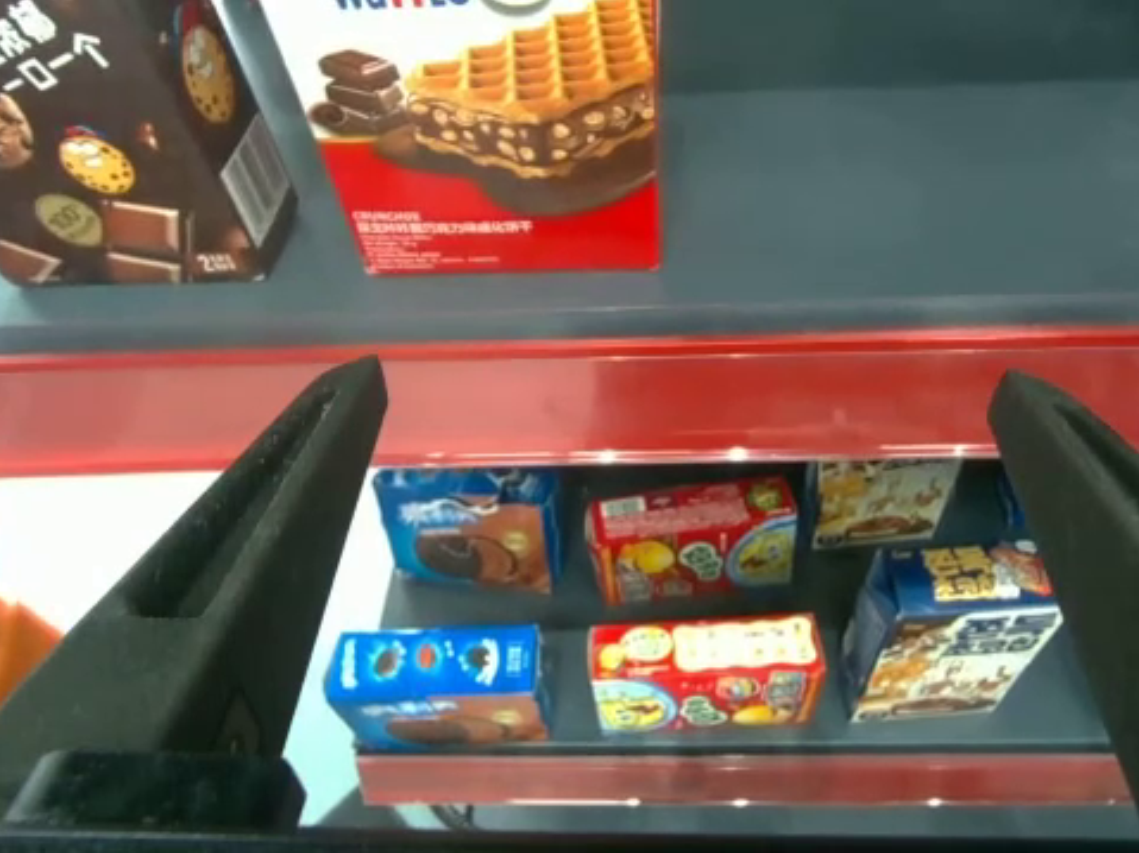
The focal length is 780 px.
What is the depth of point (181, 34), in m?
0.210
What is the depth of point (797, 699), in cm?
50.8
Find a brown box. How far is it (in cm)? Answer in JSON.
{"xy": [79, 129], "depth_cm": 21.2}
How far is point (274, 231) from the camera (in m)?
0.255
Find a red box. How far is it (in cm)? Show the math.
Pixel: (498, 117)
Opposite edges: (315, 135), (657, 135)
Apparent span = 657 − 315 = 342 px
True span ≈ 9.5 cm
Distance = focal length × true span / apparent span = 780 × 9.5 / 342 = 21.7 cm
